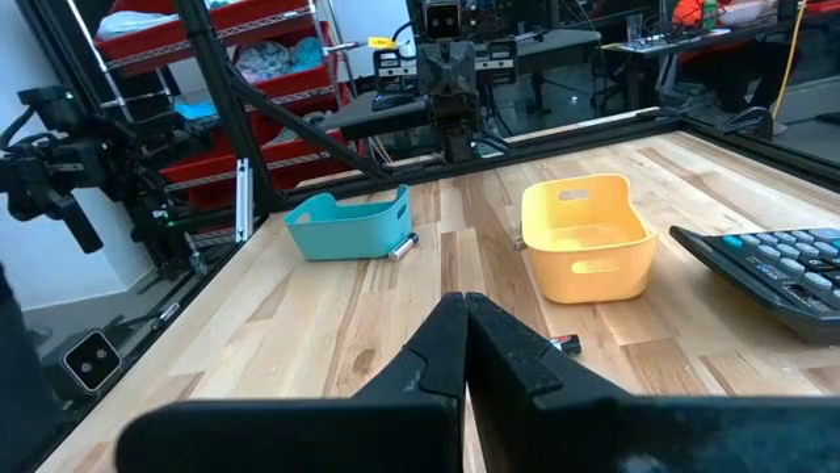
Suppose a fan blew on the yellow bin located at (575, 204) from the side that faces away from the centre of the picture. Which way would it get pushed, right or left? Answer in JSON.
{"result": "left"}

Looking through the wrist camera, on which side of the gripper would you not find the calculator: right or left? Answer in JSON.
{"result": "left"}

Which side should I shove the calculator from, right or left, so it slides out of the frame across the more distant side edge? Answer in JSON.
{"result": "right"}

